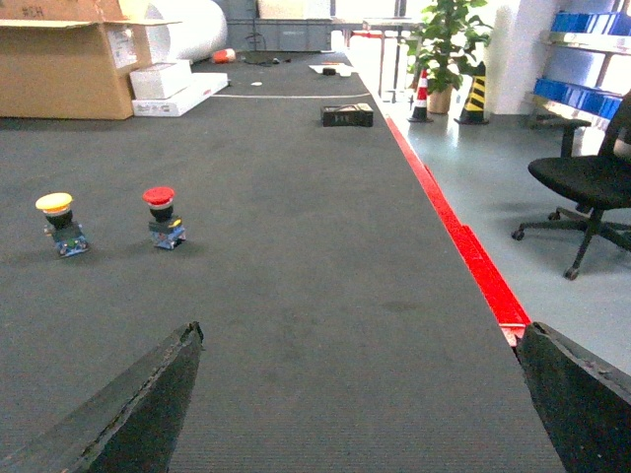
(1) can u tell if the red strip near 509,312 is left or right of gripper
Solution: right
